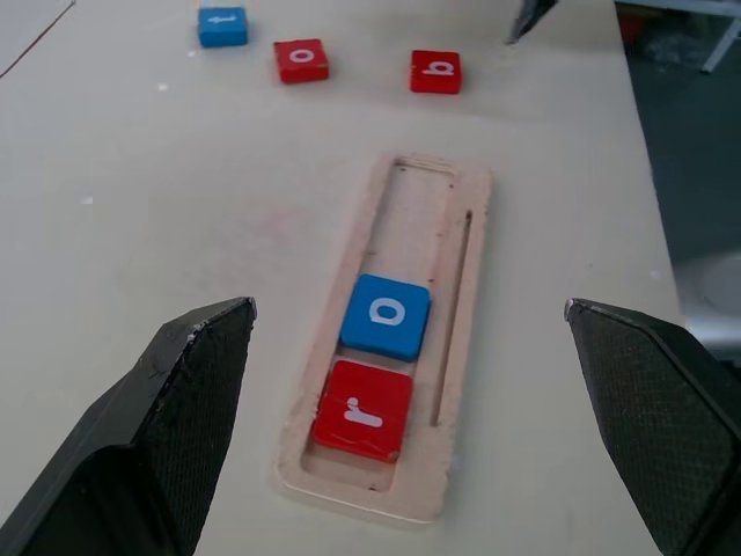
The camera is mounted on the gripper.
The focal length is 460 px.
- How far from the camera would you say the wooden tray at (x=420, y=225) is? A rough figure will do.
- ~22cm
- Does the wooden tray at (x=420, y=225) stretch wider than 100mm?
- nope
